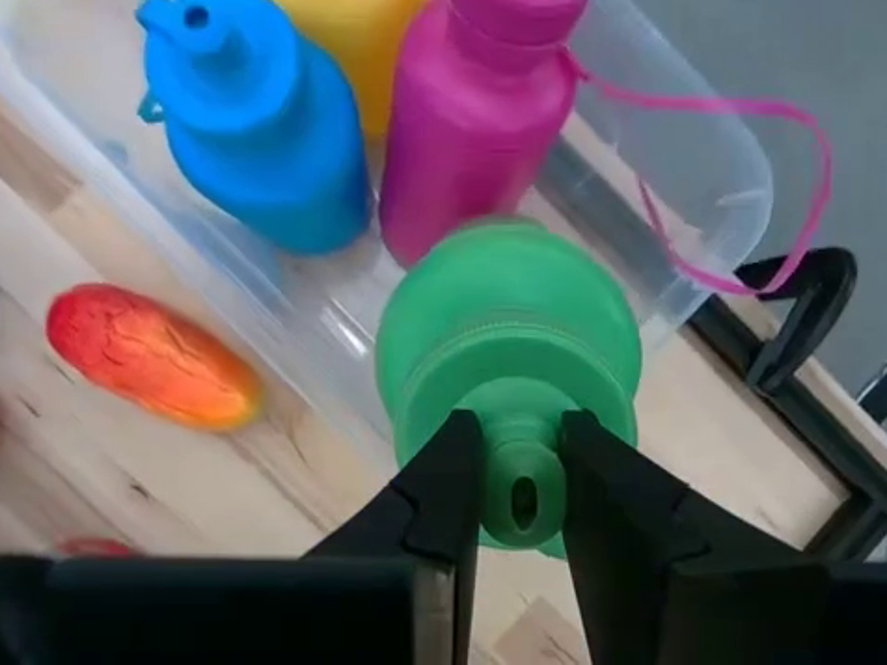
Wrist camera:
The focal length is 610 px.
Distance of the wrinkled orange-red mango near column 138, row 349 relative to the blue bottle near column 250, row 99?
approximately 17.3 centimeters
